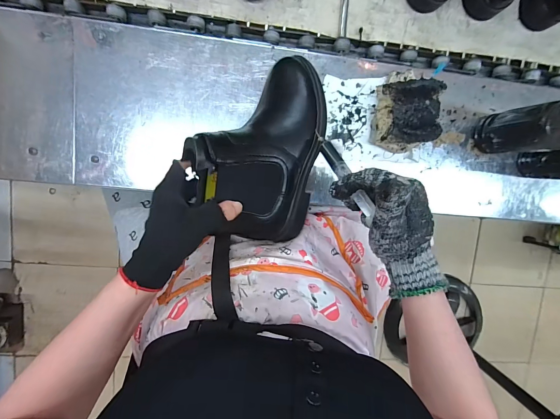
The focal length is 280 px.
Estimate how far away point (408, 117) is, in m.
0.37
